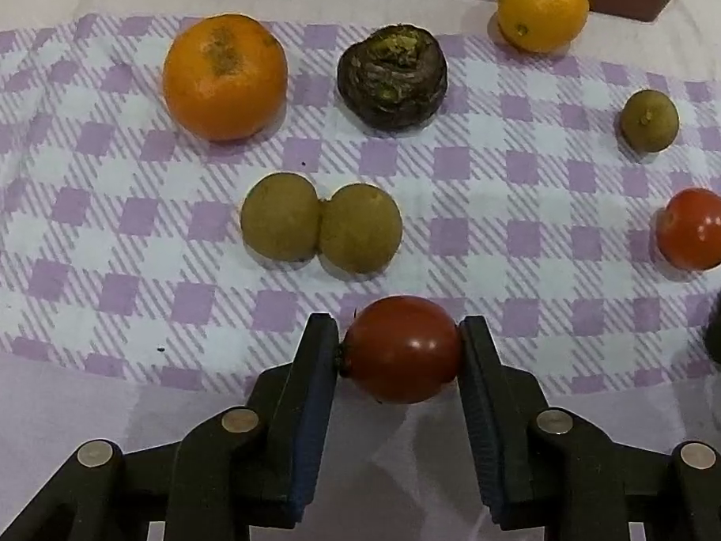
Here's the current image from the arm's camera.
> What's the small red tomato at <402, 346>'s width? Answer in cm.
Somewhere near 2.7 centimeters.
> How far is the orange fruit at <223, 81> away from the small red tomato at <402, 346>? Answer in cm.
roughly 9.0 centimeters
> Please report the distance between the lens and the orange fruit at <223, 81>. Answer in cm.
Looks like 13.3 centimeters.
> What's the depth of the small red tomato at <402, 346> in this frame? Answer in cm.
Looks like 10.3 centimeters.
